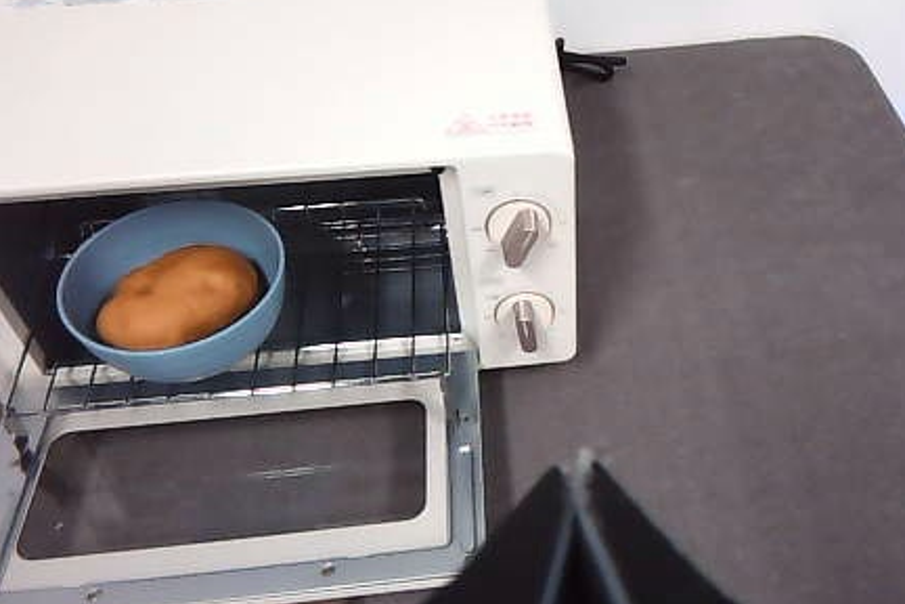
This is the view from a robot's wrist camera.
The estimated depth of the potato @ [179, 290] from the camera is 51.3 cm.
Measured from the camera, the bowl @ [237, 334] is 51.4 cm away.
A gripper closing on the potato @ [179, 290] needs an opening of about 5.2 cm.
